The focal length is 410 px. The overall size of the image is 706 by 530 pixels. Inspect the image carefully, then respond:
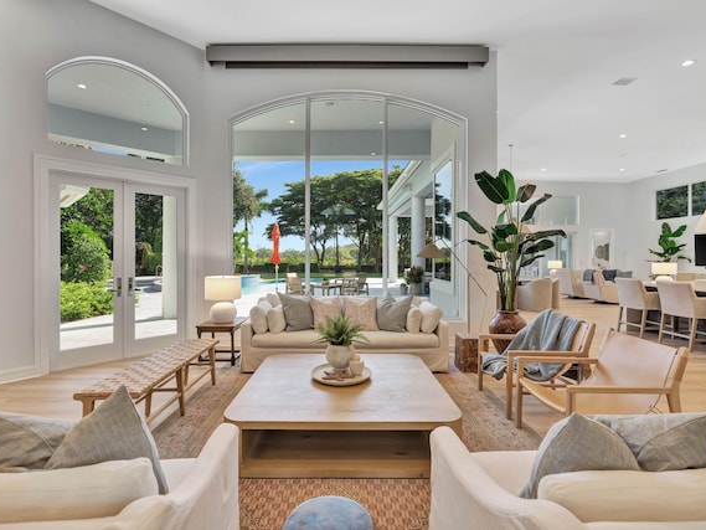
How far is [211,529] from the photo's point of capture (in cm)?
134

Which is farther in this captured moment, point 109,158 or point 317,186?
point 317,186

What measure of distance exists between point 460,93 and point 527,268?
10.2 m

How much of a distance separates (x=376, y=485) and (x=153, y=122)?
516 centimetres

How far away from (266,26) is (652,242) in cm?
1331

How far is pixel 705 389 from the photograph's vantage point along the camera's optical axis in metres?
4.14

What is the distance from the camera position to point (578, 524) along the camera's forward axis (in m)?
0.94

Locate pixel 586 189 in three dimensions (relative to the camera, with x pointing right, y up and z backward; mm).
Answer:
(7834, 2552, -14109)

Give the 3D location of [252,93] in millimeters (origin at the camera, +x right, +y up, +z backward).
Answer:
(-1433, 2432, -5791)

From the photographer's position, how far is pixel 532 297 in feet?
30.4

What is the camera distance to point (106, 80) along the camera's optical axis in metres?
4.97

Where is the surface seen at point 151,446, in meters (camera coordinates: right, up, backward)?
(-0.63, -0.57, -1.26)

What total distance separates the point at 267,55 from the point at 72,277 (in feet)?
12.2

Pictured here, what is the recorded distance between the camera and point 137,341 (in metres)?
5.16

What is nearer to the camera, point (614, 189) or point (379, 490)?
point (379, 490)

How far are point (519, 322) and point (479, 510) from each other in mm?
3648

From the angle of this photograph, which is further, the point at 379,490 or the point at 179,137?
the point at 179,137

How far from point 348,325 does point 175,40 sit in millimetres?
4732

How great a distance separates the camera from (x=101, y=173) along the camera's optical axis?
4.76 m

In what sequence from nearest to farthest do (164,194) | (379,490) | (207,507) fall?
(207,507), (379,490), (164,194)

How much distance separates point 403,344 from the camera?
4411mm

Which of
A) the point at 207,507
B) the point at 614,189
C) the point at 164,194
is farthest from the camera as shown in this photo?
the point at 614,189

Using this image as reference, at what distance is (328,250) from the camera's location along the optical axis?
6081 mm
